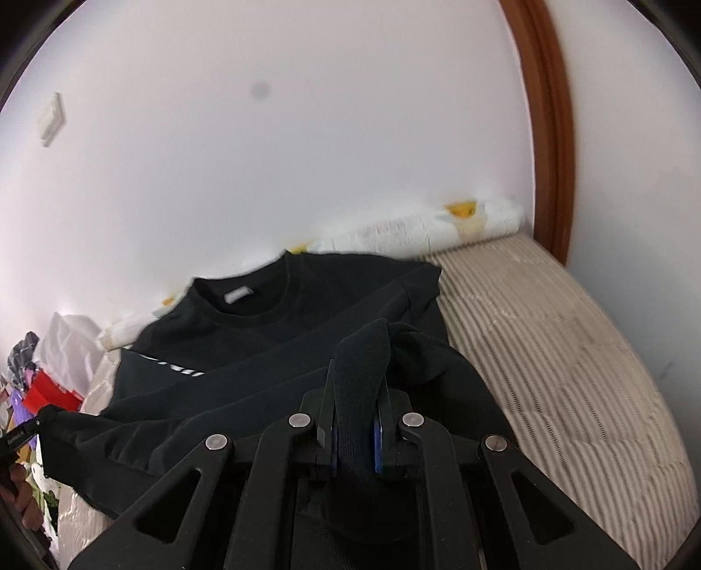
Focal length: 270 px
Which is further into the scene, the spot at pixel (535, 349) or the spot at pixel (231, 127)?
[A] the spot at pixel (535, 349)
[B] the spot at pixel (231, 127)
B
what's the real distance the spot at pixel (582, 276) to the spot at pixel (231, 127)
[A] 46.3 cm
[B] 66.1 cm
B
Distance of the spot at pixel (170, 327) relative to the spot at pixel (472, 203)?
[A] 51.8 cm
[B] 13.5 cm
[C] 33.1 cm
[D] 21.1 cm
A
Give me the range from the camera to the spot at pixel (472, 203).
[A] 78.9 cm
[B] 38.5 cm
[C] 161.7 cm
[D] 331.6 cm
B
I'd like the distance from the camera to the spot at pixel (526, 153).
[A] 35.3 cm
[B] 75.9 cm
A
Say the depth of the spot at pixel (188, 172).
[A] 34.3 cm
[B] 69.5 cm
A
